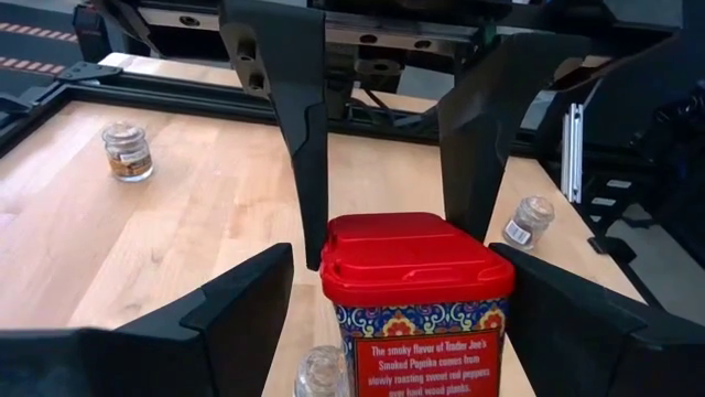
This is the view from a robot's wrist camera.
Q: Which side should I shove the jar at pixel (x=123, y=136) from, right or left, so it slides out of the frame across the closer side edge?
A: Right.
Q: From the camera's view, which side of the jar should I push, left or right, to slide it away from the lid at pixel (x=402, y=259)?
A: Right.
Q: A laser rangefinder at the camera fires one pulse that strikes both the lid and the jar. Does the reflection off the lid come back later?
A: No.
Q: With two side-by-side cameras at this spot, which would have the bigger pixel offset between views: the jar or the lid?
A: The lid.
